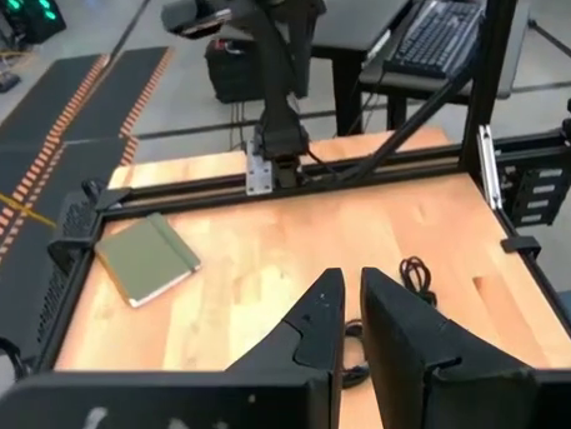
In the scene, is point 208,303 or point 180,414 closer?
point 180,414

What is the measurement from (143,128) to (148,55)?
4.060 ft

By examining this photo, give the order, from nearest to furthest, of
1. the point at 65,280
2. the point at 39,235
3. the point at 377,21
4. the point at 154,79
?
the point at 65,280 → the point at 377,21 → the point at 39,235 → the point at 154,79

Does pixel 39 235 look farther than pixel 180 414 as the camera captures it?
Yes

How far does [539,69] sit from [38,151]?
11.103 ft

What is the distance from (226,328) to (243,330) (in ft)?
0.085

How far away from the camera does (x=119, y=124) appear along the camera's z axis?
280.6 centimetres

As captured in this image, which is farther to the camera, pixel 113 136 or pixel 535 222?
pixel 113 136

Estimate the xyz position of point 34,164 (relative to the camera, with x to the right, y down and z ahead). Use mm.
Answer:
(-1510, -302, 2576)

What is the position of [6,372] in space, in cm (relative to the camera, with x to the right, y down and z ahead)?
(-102.9, 58.5, 158.0)

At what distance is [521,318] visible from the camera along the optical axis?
0.547 meters

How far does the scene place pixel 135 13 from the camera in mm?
4574

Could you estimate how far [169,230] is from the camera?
767 millimetres

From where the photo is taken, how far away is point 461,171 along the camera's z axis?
78.4 cm

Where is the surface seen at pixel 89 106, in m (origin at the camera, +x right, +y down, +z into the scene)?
(-1.405, -0.775, 3.046)

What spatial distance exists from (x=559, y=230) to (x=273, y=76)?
1658 mm

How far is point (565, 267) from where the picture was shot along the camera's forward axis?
1.560 metres

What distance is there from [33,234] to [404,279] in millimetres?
2072

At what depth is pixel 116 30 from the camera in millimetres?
4210

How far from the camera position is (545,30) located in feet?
10.194

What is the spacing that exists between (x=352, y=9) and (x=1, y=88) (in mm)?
3460

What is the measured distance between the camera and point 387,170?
79.9cm

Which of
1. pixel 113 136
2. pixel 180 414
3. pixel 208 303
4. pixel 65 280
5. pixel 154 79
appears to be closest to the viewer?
pixel 180 414
